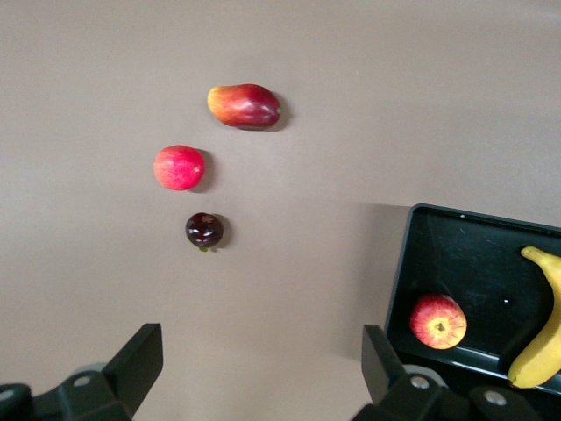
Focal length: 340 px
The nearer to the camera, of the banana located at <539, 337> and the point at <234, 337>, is the banana located at <539, 337>.
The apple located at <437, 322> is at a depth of 444 mm.
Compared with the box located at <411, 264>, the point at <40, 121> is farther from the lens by 176 mm.
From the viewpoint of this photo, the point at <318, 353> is 560 mm away.
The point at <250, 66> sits 554 mm from the camera.
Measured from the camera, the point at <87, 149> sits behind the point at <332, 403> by 98 mm.
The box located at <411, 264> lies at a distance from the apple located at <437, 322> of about 93 mm.
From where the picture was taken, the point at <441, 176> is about 489 mm away.
